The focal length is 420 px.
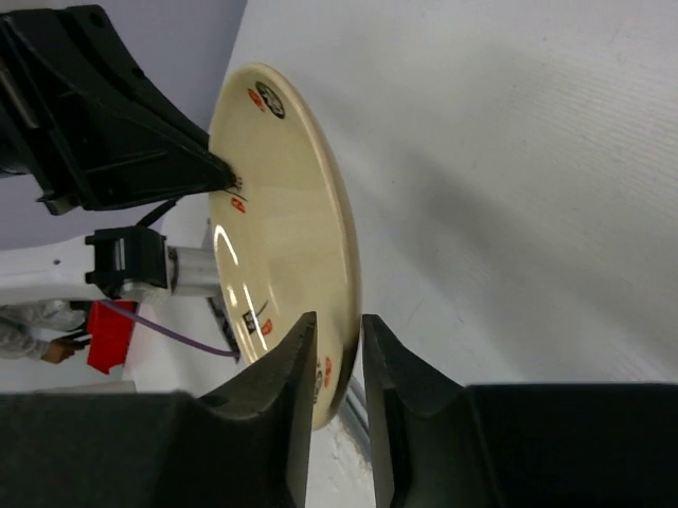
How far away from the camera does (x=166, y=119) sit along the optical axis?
0.218m

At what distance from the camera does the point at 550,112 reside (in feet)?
0.823

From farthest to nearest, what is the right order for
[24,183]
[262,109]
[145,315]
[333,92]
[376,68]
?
1. [145,315]
2. [24,183]
3. [333,92]
4. [376,68]
5. [262,109]

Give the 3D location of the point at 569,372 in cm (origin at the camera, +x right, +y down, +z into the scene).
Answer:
(12.7, 6.5, 23.3)

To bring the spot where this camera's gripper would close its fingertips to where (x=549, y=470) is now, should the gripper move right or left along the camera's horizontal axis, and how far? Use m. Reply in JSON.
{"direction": "right", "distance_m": 0.017}

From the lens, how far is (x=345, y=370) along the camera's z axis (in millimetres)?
137

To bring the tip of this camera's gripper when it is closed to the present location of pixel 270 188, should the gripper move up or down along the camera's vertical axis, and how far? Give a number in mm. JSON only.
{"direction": "up", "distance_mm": 56}

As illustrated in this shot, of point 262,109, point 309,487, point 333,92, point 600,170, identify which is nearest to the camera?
point 309,487

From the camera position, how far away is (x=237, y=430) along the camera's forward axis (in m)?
0.044

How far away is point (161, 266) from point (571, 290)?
16.47 inches

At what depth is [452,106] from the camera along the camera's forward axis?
0.307 m

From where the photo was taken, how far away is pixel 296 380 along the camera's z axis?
8.8cm

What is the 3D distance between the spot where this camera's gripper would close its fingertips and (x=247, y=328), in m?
0.088

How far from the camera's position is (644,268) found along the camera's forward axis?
0.209 meters

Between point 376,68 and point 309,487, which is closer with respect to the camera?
point 309,487

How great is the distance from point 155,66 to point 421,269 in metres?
0.556

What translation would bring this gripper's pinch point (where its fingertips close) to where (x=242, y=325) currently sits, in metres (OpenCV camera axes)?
(-0.053, 0.013, 0.075)

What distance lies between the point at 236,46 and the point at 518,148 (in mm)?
510

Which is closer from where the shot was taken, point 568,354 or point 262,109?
point 262,109

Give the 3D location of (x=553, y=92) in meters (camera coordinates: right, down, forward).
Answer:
(0.127, -0.100, 0.250)

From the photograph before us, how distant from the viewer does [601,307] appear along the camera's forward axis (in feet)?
0.732

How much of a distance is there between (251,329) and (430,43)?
261mm

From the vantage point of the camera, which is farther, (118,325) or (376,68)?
(118,325)

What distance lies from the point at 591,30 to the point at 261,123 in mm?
200

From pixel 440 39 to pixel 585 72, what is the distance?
12.3 cm

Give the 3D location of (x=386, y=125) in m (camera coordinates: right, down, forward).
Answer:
(0.036, -0.114, 0.361)

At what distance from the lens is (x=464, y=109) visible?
29.9 cm
